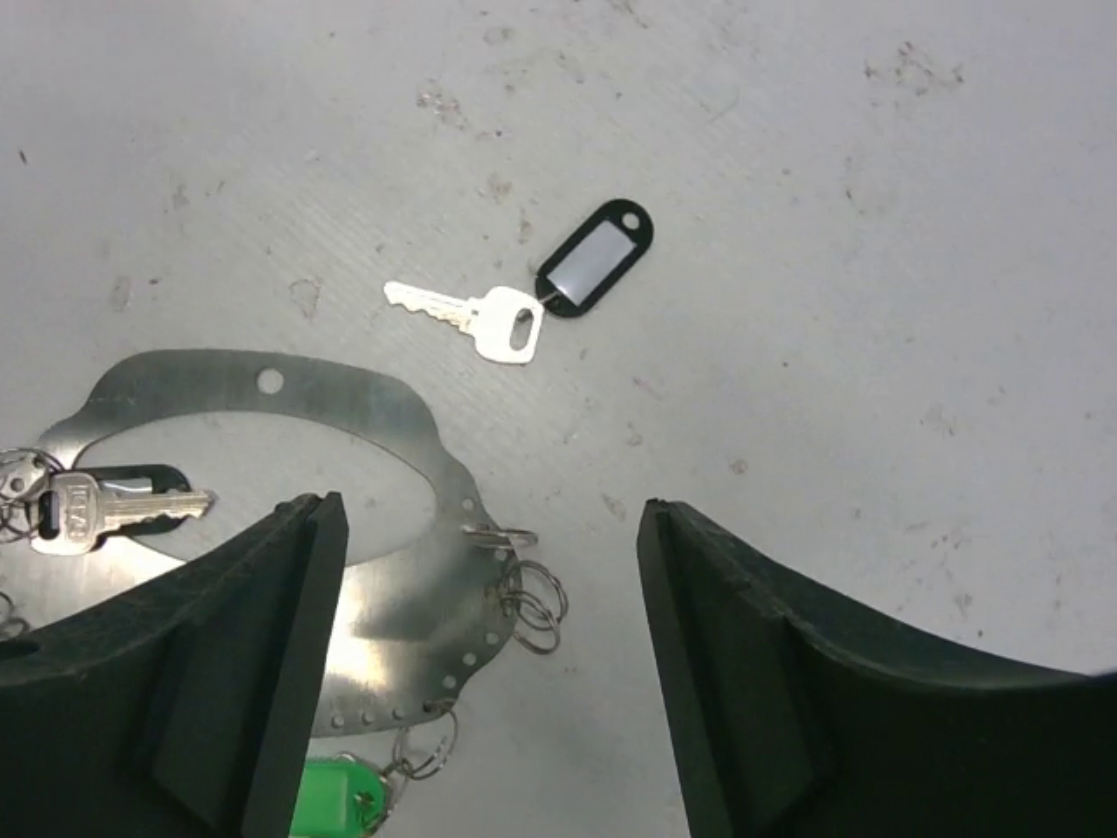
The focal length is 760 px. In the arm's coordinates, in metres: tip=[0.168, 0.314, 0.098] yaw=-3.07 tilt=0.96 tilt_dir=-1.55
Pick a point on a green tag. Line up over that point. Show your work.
Green tag: at (344, 789)
Going straight down, the gripper lands at: (472, 501)
Offset right in the picture ≈ -0.038 m
Offset up in the picture ≈ -0.085 m
Picture right, in the arm's axes = (cos(yaw), sin(yaw)) = (cos(-3.07), sin(-3.07)) = (-0.997, -0.072)
Picture up, in the arm's axes = (-sin(yaw), cos(yaw)) = (0.072, -0.997)
Move = offset right · picture right + offset up · picture up = -0.038 · (-0.997, -0.072) + (-0.085) · (0.072, -0.997) = (0.032, 0.087) m
New position = tip + move = (0.168, 0.314) + (0.032, 0.087) = (0.200, 0.401) m
Distance to move = √(0.032² + 0.087²) = 0.093 m
Lined up to begin with (within 0.02 m)? 0.093 ≥ 0.02, so no
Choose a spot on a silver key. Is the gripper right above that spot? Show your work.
Silver key: at (482, 315)
Going straight down, the gripper lands at: (472, 501)
Offset right in the picture ≈ 0.003 m
Offset up in the picture ≈ 0.062 m
Picture right, in the arm's axes = (cos(yaw), sin(yaw)) = (cos(-3.07), sin(-3.07)) = (-0.997, -0.072)
Picture up, in the arm's axes = (-sin(yaw), cos(yaw)) = (0.072, -0.997)
Move = offset right · picture right + offset up · picture up = 0.003 · (-0.997, -0.072) + 0.062 · (0.072, -0.997) = (0.001, -0.062) m
New position = tip + move = (0.168, 0.314) + (0.001, -0.062) = (0.169, 0.252) m
Distance to move = √(0.001² + (-0.062)²) = 0.062 m
Lined up (within 0.02 m)? 0.062 ≥ 0.02, so no
